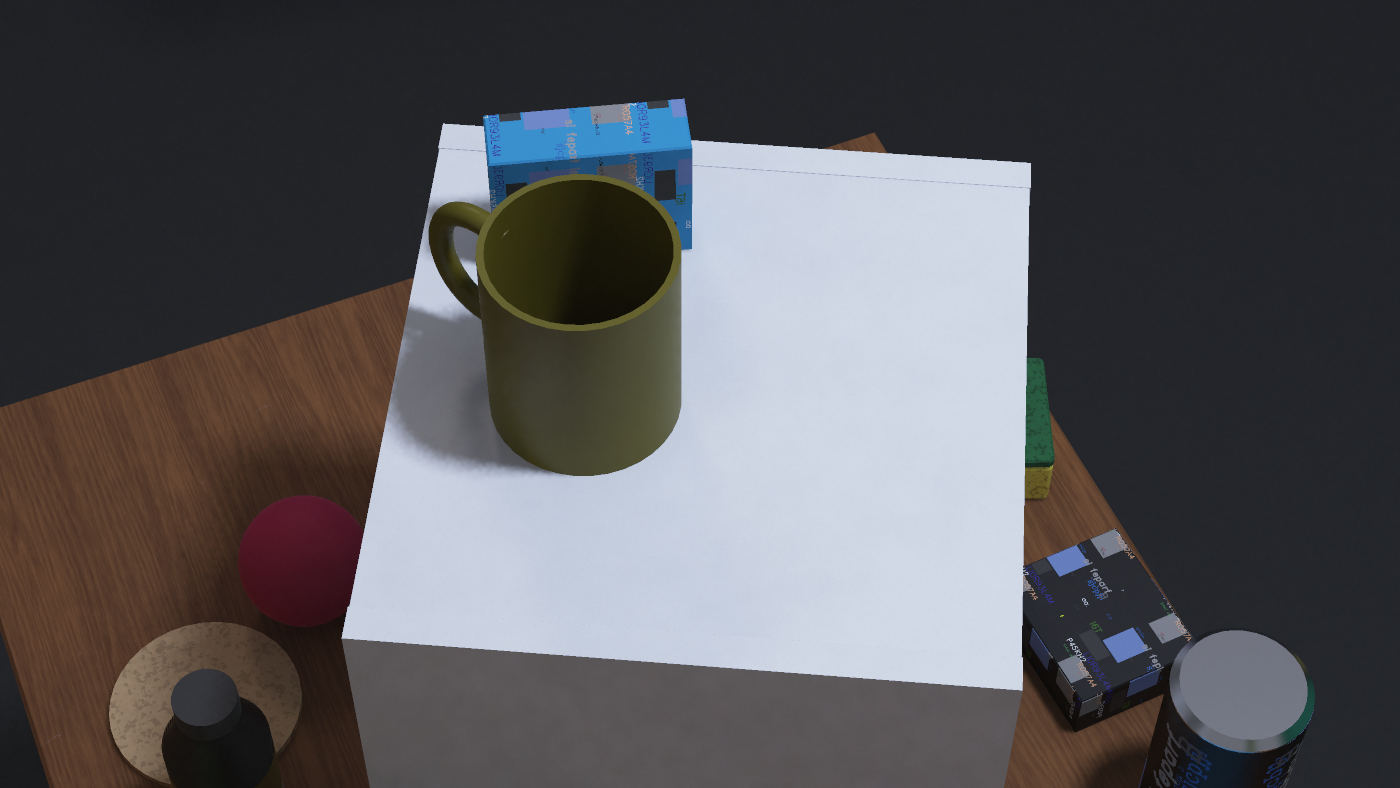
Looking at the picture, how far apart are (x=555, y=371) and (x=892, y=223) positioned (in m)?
0.20

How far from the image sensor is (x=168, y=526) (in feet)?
4.67

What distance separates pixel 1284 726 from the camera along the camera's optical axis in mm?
1212

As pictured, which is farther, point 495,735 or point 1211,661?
point 1211,661

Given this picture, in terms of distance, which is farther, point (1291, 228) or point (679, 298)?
point (1291, 228)

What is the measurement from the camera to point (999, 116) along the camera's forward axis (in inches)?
98.67

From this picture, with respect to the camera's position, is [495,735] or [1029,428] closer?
[495,735]

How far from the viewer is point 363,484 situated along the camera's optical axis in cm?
144.0

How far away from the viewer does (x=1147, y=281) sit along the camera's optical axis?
2.39 m

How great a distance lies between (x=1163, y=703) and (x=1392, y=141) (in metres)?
1.37

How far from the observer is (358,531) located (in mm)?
1363

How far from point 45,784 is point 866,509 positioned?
3.884ft

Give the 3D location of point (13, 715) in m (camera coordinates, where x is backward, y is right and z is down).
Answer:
(-2.112, -0.539, 0.252)

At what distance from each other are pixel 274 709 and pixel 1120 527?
0.45 metres

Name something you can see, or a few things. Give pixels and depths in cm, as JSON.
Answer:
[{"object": "mug", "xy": [574, 278], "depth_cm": 109.8}, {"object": "bottle", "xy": [217, 737], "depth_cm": 121.4}]

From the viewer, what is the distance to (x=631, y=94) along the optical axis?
2.52 meters

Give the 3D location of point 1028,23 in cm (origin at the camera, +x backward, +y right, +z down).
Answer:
(-258.0, 31.5, -35.5)

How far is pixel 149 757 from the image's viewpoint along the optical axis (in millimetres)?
1334
